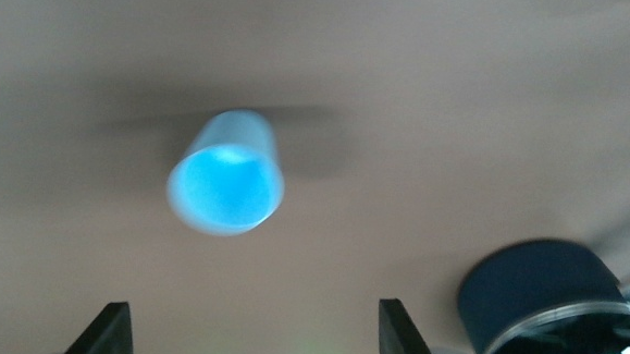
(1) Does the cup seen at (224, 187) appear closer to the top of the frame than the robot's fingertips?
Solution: Yes.
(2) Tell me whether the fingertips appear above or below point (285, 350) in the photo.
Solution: The fingertips appear above point (285, 350) in the photo.
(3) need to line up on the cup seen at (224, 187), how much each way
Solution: Approximately 4 centimetres to the left and 1 centimetre up.
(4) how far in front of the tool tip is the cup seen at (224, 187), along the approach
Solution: Estimated 20 centimetres.
